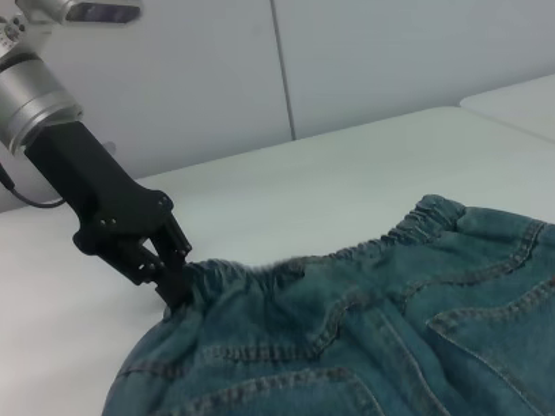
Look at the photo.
does the surface at x=124, y=80 sit closer to the lens than the surface at x=302, y=329 does
Answer yes or no. No
In this picture, how far from the camera is the surface at x=68, y=388? (in mm) A rough figure will do. Spell it out. Five hundred fifteen millimetres
In this picture, how far from the camera is the surface at x=11, y=412? (in mm) A rough figure will do. Spell it out. Five hundred one millimetres
Give the range difference of the surface at x=442, y=72 relative to the surface at x=178, y=216. (in mm) A rough figure will do. Spell it out. One hundred eighty-three millimetres
